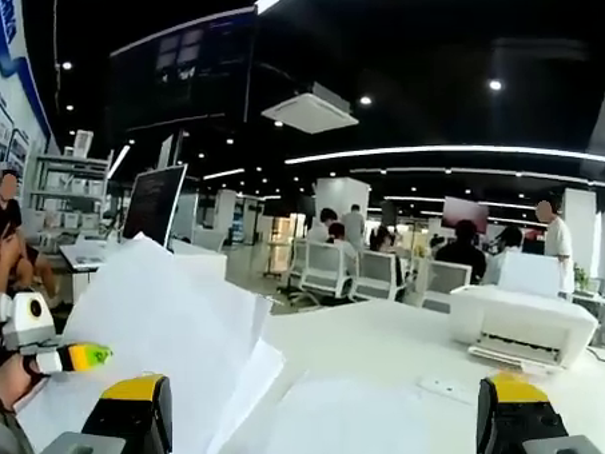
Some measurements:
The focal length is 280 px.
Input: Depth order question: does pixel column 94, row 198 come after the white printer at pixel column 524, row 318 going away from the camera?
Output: Yes.
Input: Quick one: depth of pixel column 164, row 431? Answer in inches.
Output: 2.8 in.
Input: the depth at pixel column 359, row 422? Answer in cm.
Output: 30.6 cm.
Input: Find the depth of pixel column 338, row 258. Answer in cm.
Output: 294.0 cm.
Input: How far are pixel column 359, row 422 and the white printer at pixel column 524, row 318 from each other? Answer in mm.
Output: 514 mm.
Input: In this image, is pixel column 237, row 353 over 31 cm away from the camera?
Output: No.
